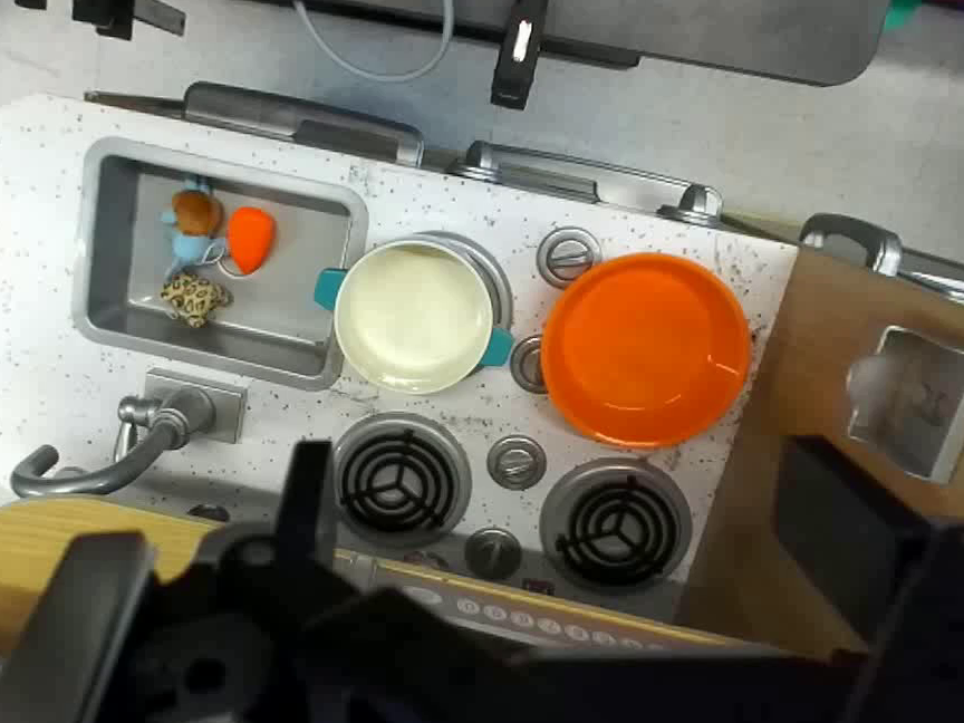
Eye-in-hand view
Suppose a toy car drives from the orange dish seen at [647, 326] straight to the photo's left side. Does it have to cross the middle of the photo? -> yes
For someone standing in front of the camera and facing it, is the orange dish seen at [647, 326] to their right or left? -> left
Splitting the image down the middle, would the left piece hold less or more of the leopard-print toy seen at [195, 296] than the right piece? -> more
